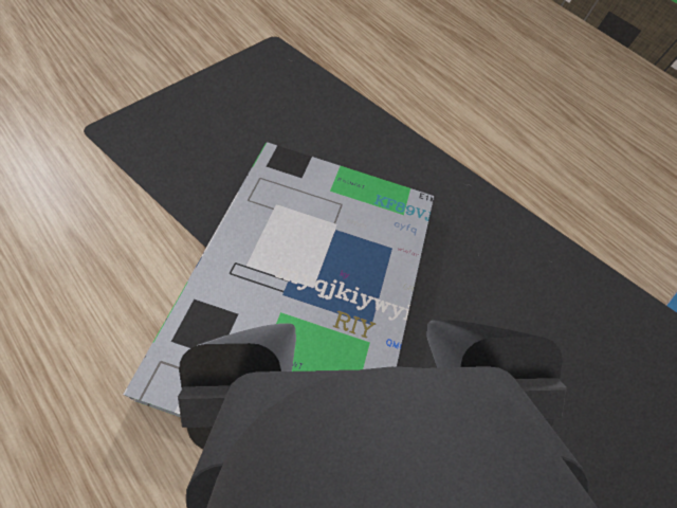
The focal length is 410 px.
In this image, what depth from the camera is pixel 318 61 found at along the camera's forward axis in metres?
0.40

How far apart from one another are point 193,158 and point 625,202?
1.204ft

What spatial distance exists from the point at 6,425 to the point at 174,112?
0.797ft

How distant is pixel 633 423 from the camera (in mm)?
255

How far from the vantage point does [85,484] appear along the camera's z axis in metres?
0.20

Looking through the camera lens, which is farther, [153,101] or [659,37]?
[659,37]

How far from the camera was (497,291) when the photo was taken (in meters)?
0.29

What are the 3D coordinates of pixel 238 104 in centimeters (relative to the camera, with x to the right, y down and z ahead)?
(-8.6, -12.9, 35.1)

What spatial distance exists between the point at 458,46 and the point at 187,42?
0.923ft

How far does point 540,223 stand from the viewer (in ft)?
1.08

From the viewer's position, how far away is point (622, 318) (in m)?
0.29

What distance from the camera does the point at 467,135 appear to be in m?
0.37

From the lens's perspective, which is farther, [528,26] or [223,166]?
[528,26]

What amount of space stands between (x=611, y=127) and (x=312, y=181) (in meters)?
0.32

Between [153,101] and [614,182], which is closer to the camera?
[153,101]

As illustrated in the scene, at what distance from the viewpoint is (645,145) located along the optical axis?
1.315 ft

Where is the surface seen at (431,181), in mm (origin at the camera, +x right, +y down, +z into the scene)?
(76, -60, 336)
